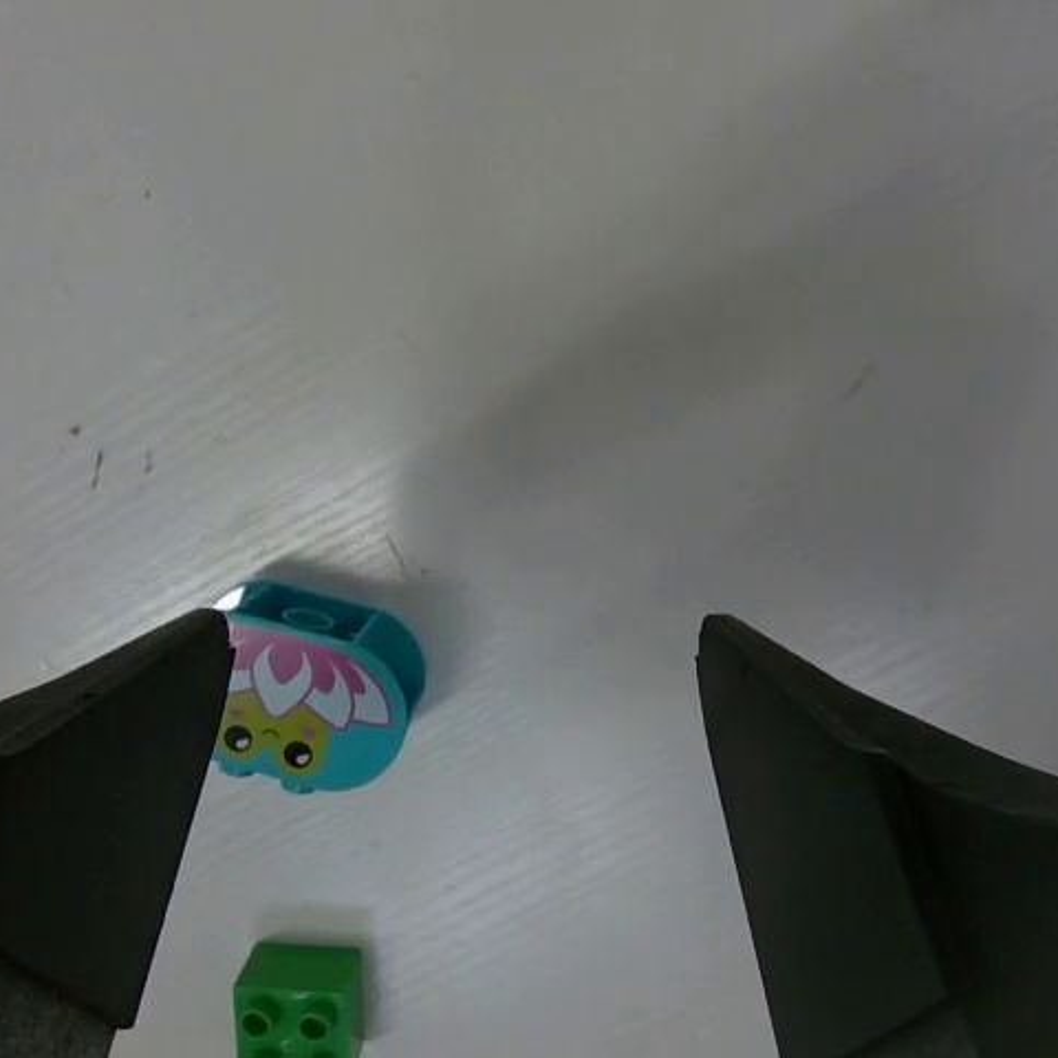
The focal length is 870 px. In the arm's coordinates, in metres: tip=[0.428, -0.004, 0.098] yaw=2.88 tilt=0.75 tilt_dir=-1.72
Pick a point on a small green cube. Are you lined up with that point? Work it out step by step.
Small green cube: pixel (300, 992)
Going straight down, the gripper lands at: (506, 558)
Offset right in the picture ≈ -0.055 m
Offset up in the picture ≈ -0.117 m
Picture right, in the arm's axes = (cos(yaw), sin(yaw)) = (cos(2.88), sin(2.88)) = (-0.966, 0.259)
Picture up, in the arm's axes = (-sin(yaw), cos(yaw)) = (-0.259, -0.966)
Move = offset right × picture right + offset up × picture up = -0.055 × (-0.966, 0.259) + (-0.117) × (-0.259, -0.966) = (0.083, 0.099) m
Goal = tip + move = (0.428, -0.004) + (0.083, 0.099) = (0.511, 0.095) m
Distance to move = √(0.083² + 0.099²) = 0.129 m
Lined up (within 0.02 m)? 0.129 ≥ 0.02, so no
